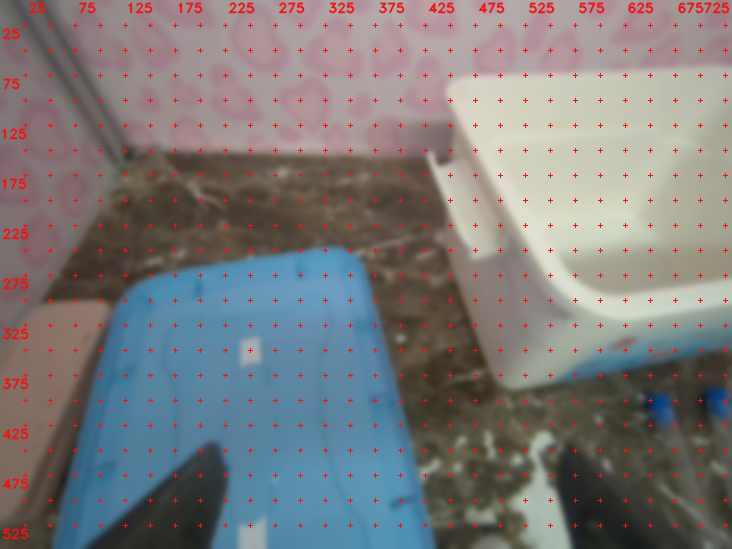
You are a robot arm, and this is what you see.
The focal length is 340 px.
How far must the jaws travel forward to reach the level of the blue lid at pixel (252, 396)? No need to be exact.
159 mm
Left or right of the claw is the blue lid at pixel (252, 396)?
left
